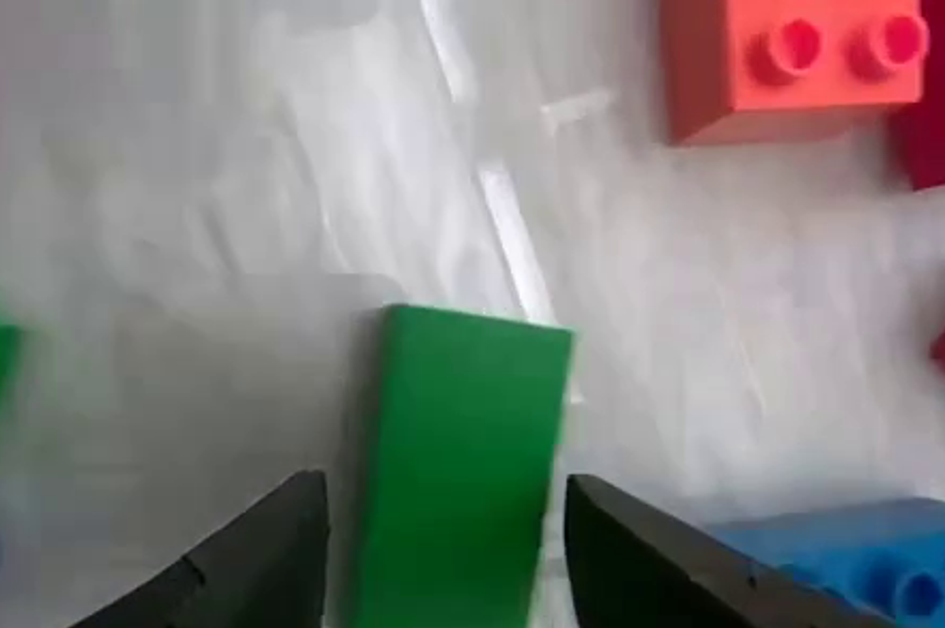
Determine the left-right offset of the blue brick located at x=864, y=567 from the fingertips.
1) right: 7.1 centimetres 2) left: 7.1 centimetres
1) right: 7.1 centimetres
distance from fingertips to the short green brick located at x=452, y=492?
0.5 centimetres
